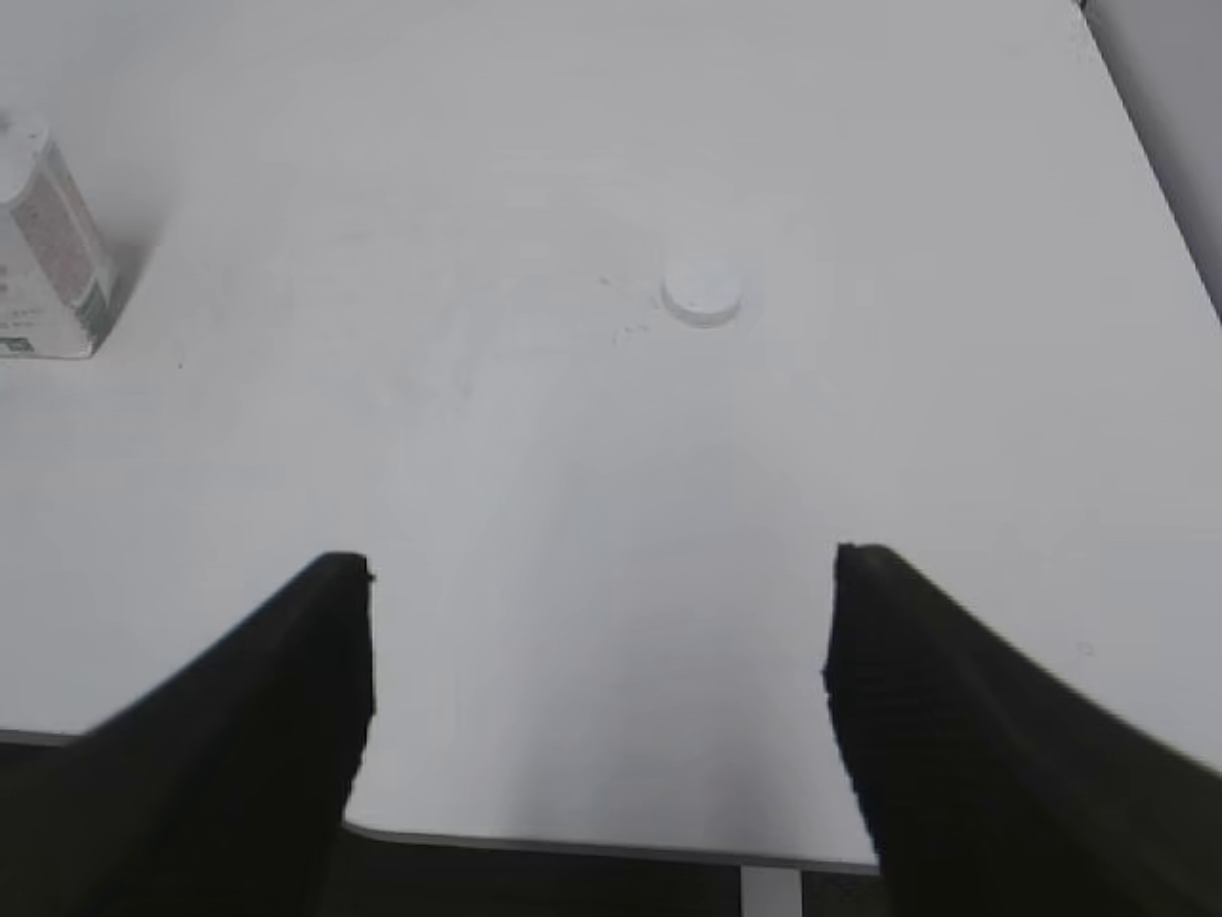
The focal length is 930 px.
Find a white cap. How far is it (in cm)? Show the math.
Location: (701, 291)
Endpoints: (663, 291), (743, 297)
Span in pixels = sqrt((743 - 663)**2 + (297 - 291)**2) = 80 px
Real span ~ 4.1 cm
Distance = focal length * real span / span in pixels = 930 * 4.1 / 80 = 47.7 cm
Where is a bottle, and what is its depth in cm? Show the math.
Location: (58, 272)
Endpoints: (59, 153), (59, 356)
Span in pixels = 356 - 153 = 203 px
Real span ~ 9.0 cm
Distance = focal length * real span / span in pixels = 930 * 9.0 / 203 = 41.2 cm
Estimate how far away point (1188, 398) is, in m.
0.46
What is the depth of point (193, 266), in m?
0.47
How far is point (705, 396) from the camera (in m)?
0.44
